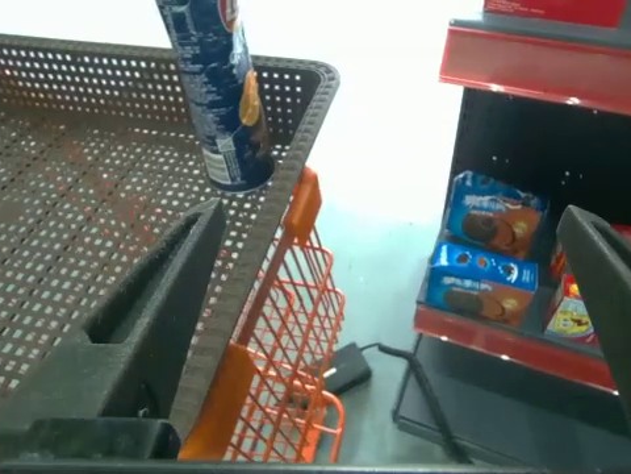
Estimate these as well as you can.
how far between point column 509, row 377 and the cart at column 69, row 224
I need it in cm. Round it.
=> 101 cm.
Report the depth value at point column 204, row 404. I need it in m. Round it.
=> 0.21 m.
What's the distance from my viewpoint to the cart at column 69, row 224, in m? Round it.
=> 0.40 m.
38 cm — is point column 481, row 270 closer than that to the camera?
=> No.
